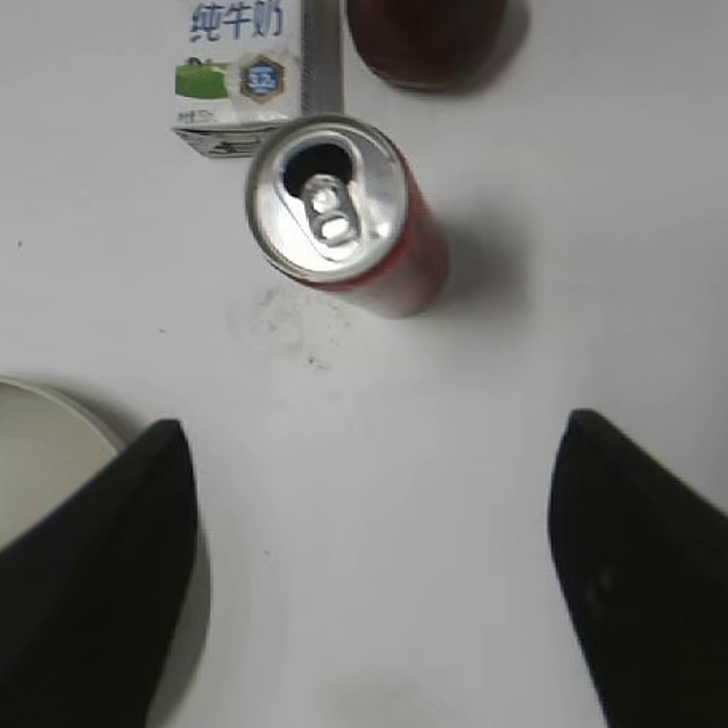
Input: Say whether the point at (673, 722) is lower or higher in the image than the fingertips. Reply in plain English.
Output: In the image, the point at (673, 722) appears lower than the fingertips.
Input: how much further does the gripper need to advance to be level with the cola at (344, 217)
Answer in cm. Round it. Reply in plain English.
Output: 13cm ahead.
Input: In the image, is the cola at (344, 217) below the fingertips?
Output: No.
